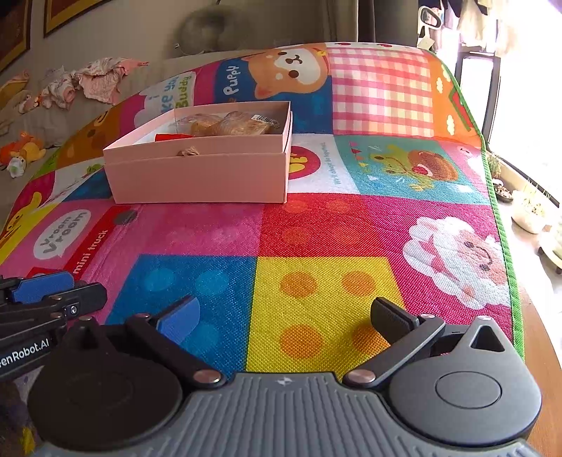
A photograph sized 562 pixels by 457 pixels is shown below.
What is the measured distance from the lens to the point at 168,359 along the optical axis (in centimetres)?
6.1

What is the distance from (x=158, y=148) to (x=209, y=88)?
0.24 metres

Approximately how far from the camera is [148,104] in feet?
1.31

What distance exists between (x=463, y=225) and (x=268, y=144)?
0.21 meters

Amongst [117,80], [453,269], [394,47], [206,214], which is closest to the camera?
[453,269]

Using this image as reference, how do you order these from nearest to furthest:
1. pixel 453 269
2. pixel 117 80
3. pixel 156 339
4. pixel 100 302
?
pixel 156 339 → pixel 100 302 → pixel 453 269 → pixel 117 80

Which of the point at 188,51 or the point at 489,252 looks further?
the point at 188,51

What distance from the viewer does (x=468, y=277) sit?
0.564ft

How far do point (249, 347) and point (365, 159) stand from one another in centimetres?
30.1

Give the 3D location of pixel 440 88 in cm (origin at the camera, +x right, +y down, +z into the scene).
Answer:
(30.1, -28.8, 37.9)

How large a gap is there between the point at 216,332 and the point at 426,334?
11.2cm

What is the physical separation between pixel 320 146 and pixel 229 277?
275 millimetres

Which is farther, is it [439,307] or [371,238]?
[371,238]

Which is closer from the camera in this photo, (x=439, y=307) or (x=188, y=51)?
(x=439, y=307)

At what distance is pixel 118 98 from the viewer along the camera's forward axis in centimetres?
89.1

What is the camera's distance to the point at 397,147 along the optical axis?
1.216 ft

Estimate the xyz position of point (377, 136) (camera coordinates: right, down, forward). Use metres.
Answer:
(0.153, -0.166, 0.392)

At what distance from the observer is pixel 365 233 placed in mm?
216

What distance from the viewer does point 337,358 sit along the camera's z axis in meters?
0.13

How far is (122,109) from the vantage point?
405mm

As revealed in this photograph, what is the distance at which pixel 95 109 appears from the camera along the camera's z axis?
90.2 centimetres

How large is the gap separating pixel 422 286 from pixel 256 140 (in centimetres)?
17.7

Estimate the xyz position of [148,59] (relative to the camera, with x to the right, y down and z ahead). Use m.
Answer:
(-0.664, -0.868, 0.930)
